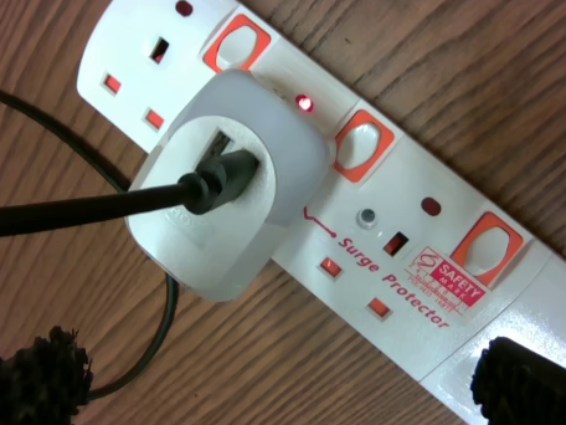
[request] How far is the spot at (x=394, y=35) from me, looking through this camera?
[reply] Approximately 0.146 metres.
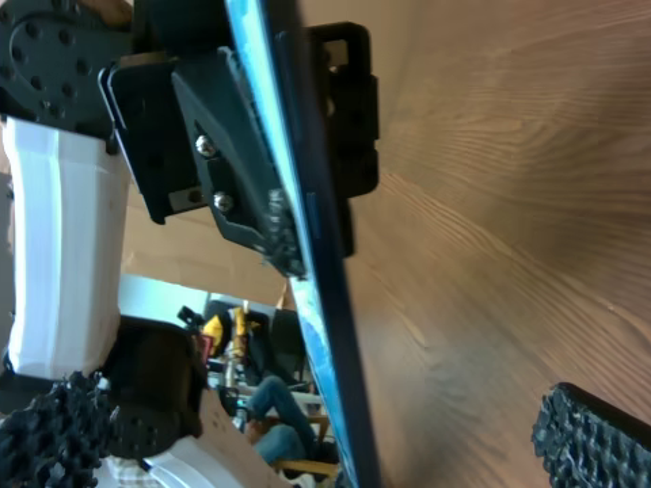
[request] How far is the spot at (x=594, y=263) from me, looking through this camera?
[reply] Approximately 0.335 metres.
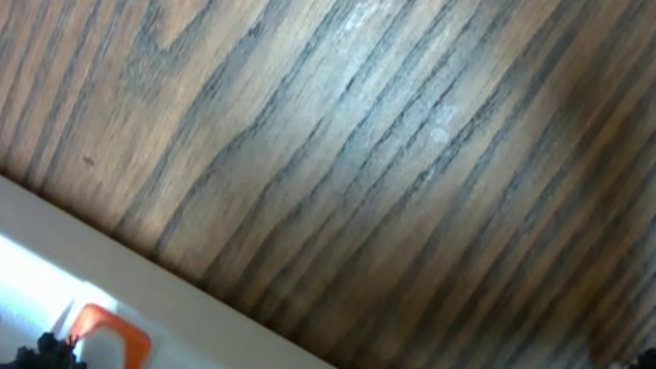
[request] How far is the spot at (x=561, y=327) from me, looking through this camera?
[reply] Approximately 0.103 metres.
